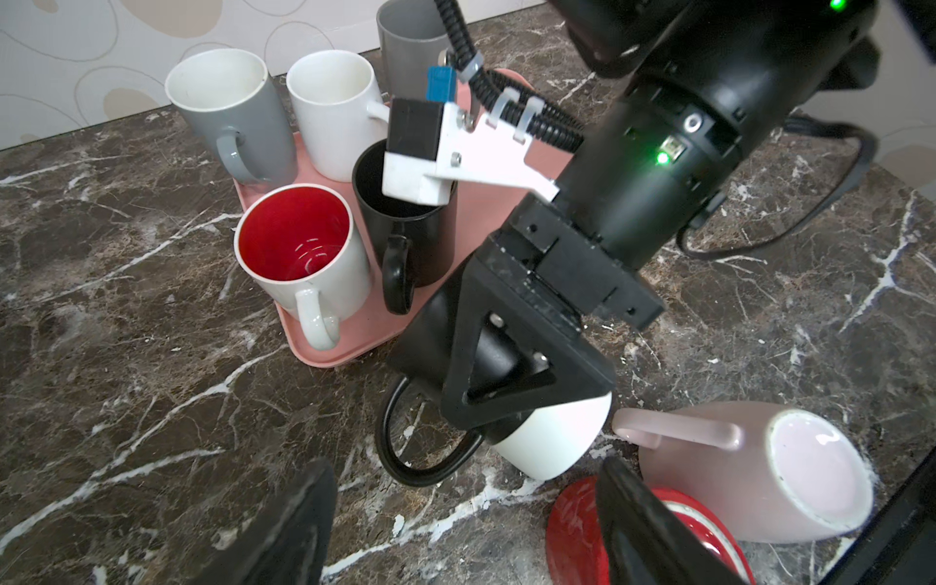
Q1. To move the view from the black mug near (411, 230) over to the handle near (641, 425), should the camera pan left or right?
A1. Right

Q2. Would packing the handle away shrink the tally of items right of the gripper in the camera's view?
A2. Yes

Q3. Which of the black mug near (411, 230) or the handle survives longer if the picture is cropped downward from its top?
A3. The handle

